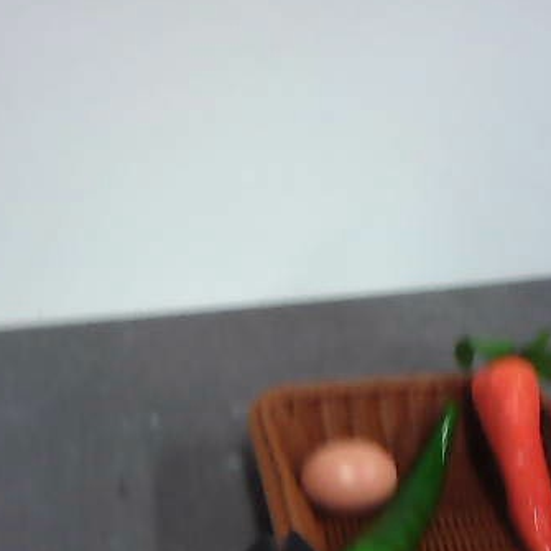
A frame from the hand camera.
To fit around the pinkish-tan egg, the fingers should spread 0.058 meters.
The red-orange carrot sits 0.459 meters from the camera.
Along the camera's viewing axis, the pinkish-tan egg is 0.443 meters out.
